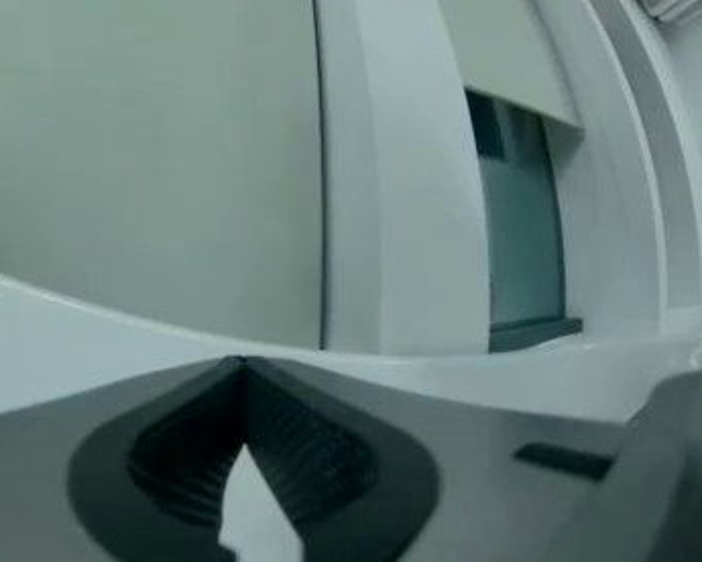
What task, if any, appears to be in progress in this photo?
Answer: No specific task is evident, as the gripper does not appear to be handling any object.
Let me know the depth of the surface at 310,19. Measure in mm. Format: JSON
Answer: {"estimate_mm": 549}
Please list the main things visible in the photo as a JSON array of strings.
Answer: ["gripper fingers", "window", "pale panel", "white curved surface"]
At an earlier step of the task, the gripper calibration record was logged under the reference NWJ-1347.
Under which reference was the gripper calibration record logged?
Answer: The gripper calibration record was logged under the reference NWJ-1347.
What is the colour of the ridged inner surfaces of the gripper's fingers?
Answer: Black or very dark
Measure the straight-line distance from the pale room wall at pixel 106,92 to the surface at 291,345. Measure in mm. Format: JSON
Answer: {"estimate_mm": 585}
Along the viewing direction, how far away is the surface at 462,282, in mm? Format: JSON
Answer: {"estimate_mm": 496}
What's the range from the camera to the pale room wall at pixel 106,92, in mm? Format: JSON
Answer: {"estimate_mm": 360}
